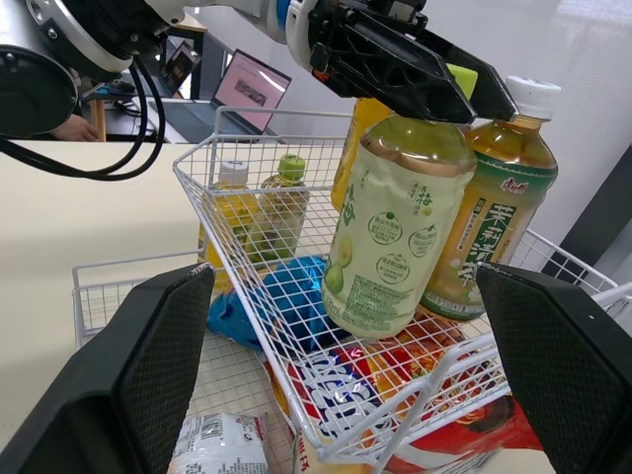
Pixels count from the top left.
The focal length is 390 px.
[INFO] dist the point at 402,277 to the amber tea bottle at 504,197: 72 millimeters.
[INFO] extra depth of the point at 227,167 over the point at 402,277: 164 millimeters.
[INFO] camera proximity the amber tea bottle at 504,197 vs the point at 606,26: The amber tea bottle at 504,197.
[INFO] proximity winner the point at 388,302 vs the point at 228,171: The point at 388,302.
